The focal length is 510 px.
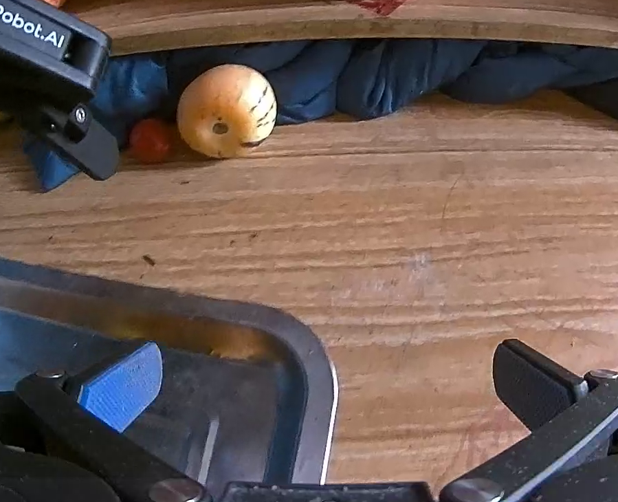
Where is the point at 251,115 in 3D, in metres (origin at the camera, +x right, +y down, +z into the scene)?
(-0.028, -0.066, 0.247)

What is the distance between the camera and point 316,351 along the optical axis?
0.193m

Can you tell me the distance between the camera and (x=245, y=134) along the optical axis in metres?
0.252

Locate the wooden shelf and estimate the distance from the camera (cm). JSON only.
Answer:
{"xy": [561, 14], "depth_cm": 23.6}

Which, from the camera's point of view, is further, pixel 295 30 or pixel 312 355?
pixel 295 30

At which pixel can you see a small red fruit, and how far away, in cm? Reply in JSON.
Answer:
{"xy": [149, 139], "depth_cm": 26.5}

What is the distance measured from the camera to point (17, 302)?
0.219 meters

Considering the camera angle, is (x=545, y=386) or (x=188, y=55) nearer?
(x=545, y=386)

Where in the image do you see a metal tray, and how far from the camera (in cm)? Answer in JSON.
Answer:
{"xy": [314, 365], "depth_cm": 19.0}

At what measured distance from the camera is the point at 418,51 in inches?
10.21

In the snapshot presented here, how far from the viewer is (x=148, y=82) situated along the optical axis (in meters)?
0.263

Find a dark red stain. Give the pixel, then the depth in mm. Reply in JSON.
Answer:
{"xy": [379, 2], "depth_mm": 245}

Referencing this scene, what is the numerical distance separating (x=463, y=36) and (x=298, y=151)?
0.108 metres

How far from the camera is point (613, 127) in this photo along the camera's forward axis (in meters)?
0.276

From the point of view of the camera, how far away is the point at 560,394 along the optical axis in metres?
0.091

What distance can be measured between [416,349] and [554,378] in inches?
4.40

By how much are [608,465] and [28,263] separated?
0.858ft

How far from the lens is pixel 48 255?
0.243 metres

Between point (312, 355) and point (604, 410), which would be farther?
point (312, 355)

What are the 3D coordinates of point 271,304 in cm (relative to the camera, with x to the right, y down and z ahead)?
(-1.6, 2.3, 22.2)

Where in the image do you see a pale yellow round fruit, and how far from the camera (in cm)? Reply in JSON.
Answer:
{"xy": [226, 111], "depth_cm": 24.5}

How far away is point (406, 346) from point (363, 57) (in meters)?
0.158
